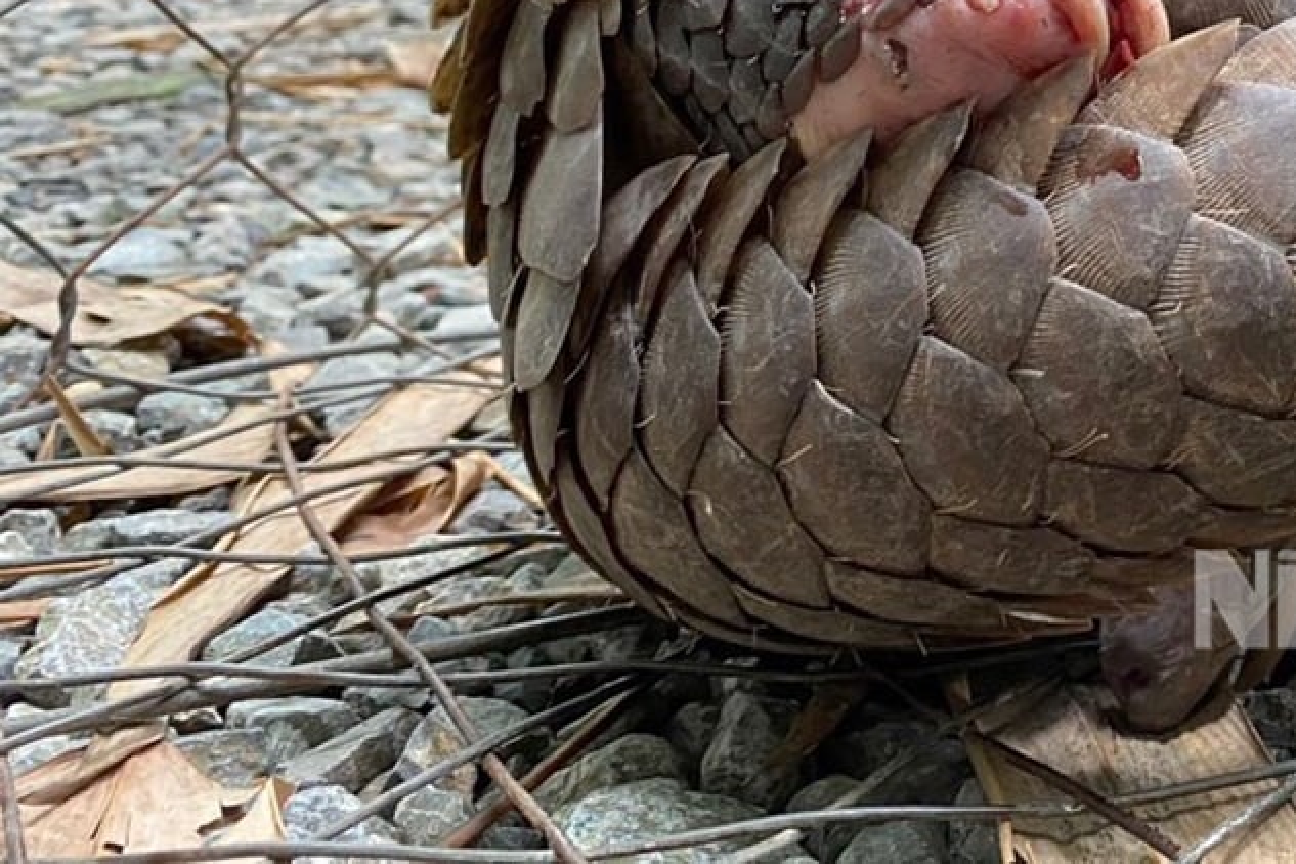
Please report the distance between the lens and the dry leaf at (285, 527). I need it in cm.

58.1 cm

